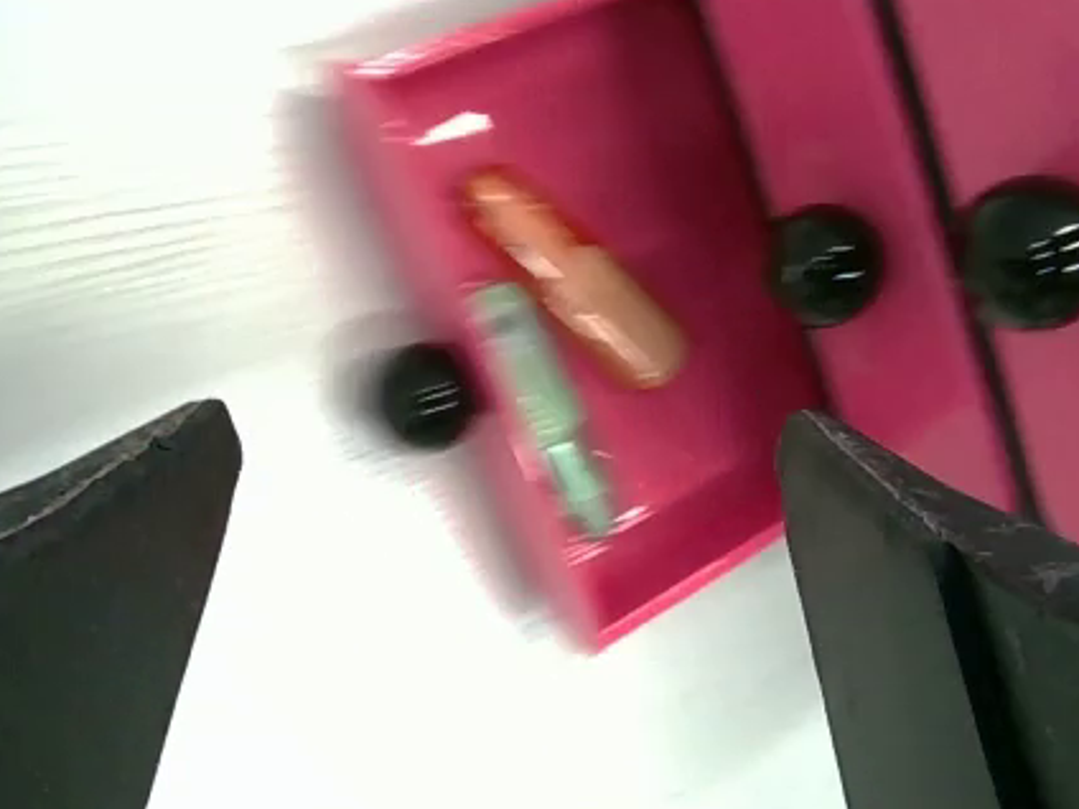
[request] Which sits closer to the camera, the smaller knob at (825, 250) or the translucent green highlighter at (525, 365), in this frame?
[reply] smaller knob
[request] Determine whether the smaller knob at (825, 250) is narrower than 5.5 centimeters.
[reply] yes
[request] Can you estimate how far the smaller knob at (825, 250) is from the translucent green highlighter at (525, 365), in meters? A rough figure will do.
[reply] 0.09
